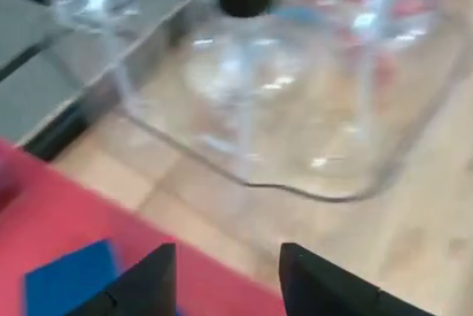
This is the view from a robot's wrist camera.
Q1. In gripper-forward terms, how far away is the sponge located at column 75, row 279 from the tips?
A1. approx. 12.0 cm

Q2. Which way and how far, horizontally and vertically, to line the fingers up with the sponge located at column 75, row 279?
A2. left 9.2 cm; down 8.2 cm

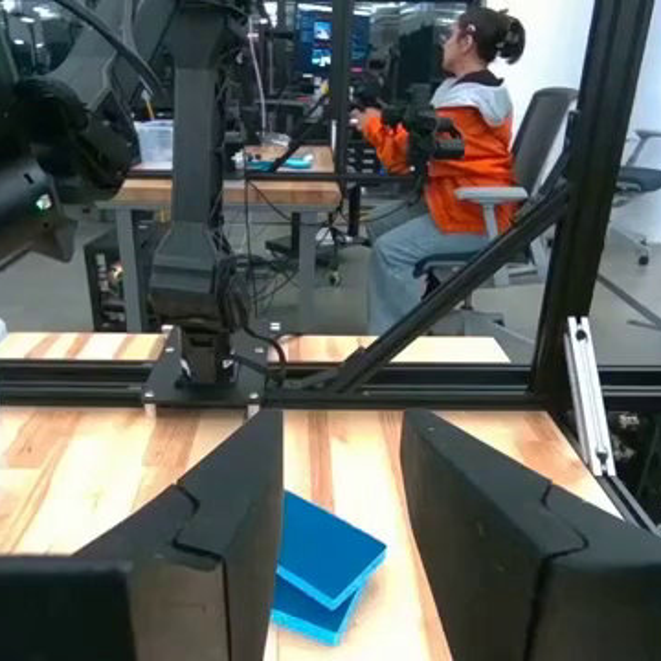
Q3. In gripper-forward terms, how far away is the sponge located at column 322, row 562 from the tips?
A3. approx. 22.5 cm

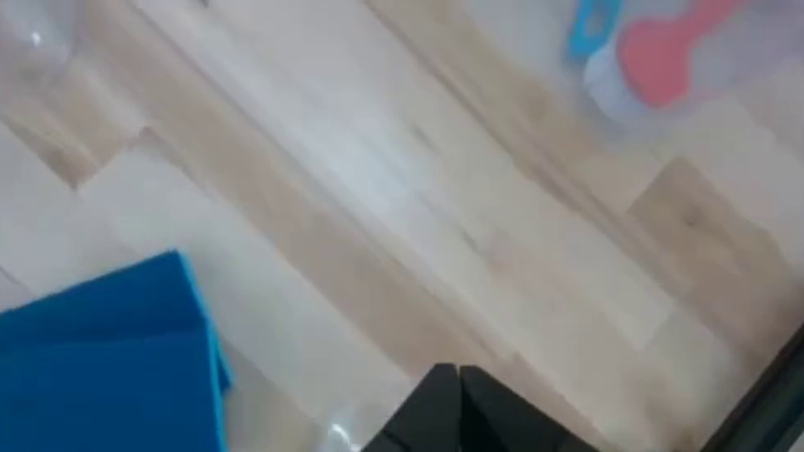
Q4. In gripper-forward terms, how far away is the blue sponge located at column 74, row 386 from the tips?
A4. approx. 8.7 cm

